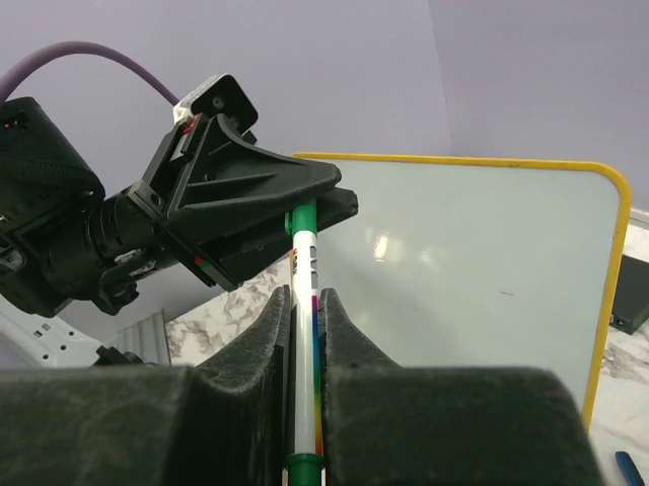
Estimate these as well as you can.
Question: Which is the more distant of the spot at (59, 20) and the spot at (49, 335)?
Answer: spot at (59, 20)

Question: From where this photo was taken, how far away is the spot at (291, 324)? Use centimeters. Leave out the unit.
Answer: 11.7

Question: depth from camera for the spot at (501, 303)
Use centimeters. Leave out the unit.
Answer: 32.4

